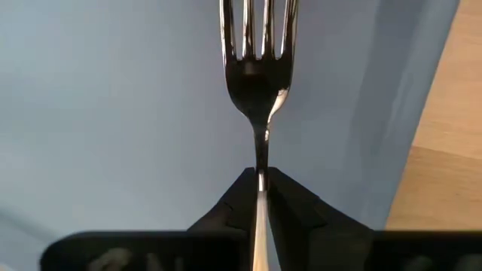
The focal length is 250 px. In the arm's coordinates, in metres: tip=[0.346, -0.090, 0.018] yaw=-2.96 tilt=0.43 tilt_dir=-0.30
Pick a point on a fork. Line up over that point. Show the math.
Fork: pixel (257, 75)
Spot straight below the gripper: (277, 162)
Error right in the picture ≈ 0.000 m
Error up in the picture ≈ 0.043 m
Picture right, in the arm's axes = (cos(yaw), sin(yaw)) = (cos(-2.96), sin(-2.96)) = (-0.984, -0.181)
Picture up, in the arm's axes = (-sin(yaw), cos(yaw)) = (0.181, -0.984)
Move = error right × picture right + error up × picture up = 0.000 × (-0.984, -0.181) + 0.043 × (0.181, -0.984) = (0.008, -0.042) m
New position = tip + move = (0.346, -0.090) + (0.008, -0.042) = (0.354, -0.132) m
Length of the move = √(0.008² + (-0.042)²) = 0.043 m
Lined up before the move (within 0.02 m)? 0.043 ≥ 0.02, so no
